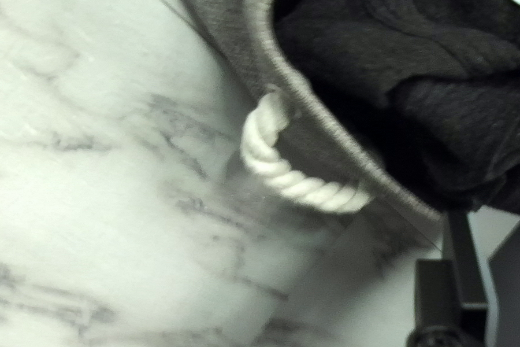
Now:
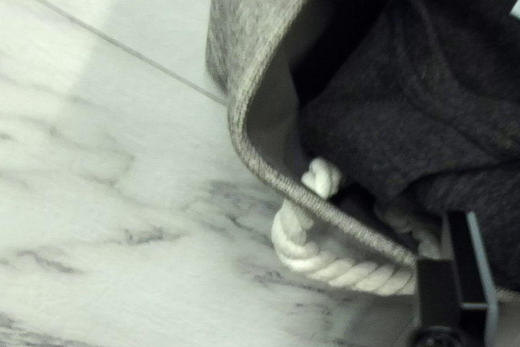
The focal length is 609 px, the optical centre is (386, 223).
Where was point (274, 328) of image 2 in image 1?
[188, 259]
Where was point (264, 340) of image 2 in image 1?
[176, 272]
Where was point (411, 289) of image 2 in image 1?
[353, 205]
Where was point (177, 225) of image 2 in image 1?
[110, 135]
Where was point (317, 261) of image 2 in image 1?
[278, 167]
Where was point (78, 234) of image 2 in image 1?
[1, 130]
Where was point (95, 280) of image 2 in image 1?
[10, 185]
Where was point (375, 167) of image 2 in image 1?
[368, 66]
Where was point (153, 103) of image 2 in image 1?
[109, 2]
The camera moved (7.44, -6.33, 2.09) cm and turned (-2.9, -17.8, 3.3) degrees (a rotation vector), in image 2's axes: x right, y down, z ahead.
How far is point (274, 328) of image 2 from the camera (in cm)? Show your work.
In image 1: (188, 259)
Lens distortion: small
With the camera's turn undone = (188, 259) rotated by (2.9, 17.8, -3.3) degrees = (385, 232)
Shift in x = 385 − 274 = 111 px
Pixels from centre = 385 − 386 = -1 px
Depth = (focal length × move right − pixels from centre × move ahead) / shift = (609 × 7.44 − (-1) × 2.09) / 111 = (4530.96 − (-2.09)) / 111 = 4533.05 / 111 = 40.8 cm
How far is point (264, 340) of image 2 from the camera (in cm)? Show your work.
In image 1: (176, 272)
Lens distortion: small
With the camera's turn undone = (176, 272) rotated by (2.9, 17.8, -3.3) degrees = (375, 245)
Shift in x = 375 − 264 = 111 px
Pixels from centre = 375 − 386 = -11 px
Depth = (focal length × move right − pixels from centre × move ahead) / shift = (609 × 7.44 − (-11) × 2.09) / 111 = (4530.96 − (-22.99)) / 111 = 4553.95 / 111 = 41.0 cm
